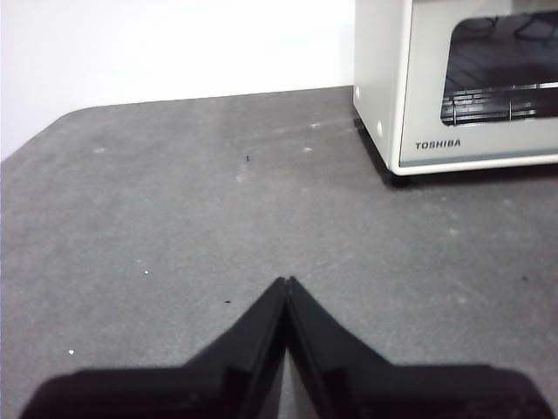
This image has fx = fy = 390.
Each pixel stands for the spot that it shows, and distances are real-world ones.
The straight-line distance between the point at <264, 157> and the point at <245, 355> is forty-one centimetres.
Measured from the camera, the point at <78, 256> is thirty-four centimetres away.
From the point at <123, 355> to the point at <490, 252> it is twenty-eight centimetres.
